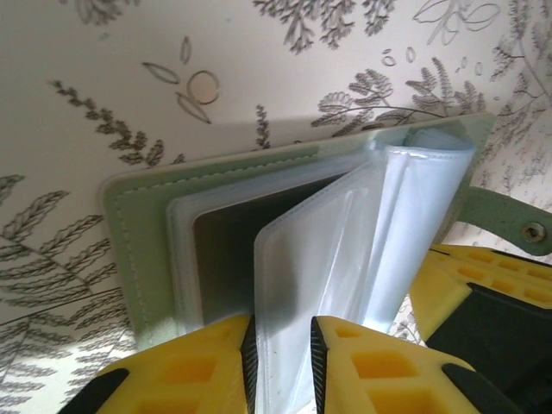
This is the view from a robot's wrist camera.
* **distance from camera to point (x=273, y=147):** 9.4 cm
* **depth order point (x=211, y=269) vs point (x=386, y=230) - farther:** point (x=386, y=230)
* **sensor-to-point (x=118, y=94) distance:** 6.6 cm
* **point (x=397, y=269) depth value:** 14.1 cm
